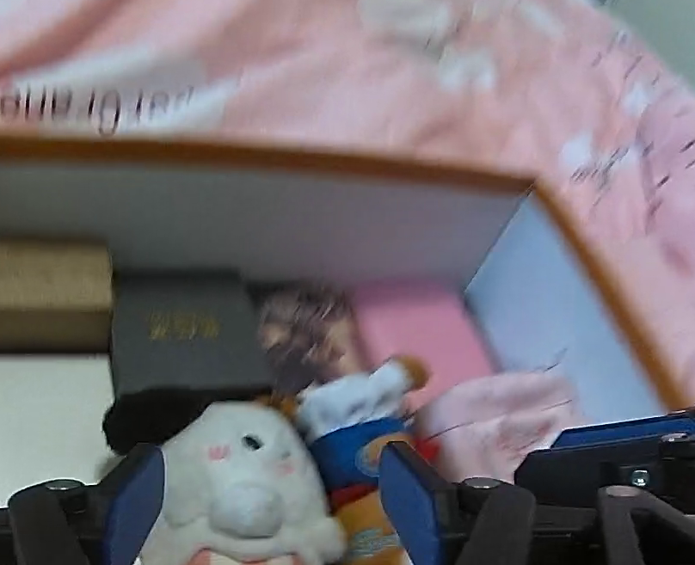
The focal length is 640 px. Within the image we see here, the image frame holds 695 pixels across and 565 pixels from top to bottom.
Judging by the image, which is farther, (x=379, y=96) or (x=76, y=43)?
(x=379, y=96)

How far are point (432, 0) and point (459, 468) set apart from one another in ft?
1.880

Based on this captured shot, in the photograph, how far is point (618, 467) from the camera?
15.9 centimetres

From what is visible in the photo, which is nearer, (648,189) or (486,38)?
(648,189)

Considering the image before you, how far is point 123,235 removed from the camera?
0.965 feet

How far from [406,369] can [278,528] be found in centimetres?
10.4

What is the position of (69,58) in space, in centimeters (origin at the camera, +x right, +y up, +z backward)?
(-18.9, 15.8, -39.8)

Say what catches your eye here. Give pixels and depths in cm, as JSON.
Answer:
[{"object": "white plush", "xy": [248, 504], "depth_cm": 20.8}, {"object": "box", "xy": [239, 153], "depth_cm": 28.6}, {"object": "gold case", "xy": [46, 293], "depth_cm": 25.2}, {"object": "dark case", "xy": [187, 332], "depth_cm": 29.8}, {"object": "bed", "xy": [119, 14], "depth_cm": 43.0}]

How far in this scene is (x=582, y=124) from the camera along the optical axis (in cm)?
75.5

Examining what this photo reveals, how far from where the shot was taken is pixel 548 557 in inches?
3.67

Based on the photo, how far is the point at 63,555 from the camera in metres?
0.075

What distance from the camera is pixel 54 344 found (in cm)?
26.4

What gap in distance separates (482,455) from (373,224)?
13.6cm

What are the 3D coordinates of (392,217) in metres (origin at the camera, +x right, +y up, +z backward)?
(0.025, 0.035, -0.349)

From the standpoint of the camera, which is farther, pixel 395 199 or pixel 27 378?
pixel 395 199

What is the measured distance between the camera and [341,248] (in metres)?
0.355

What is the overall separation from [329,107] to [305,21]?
0.106 meters

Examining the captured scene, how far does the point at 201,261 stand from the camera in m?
0.326
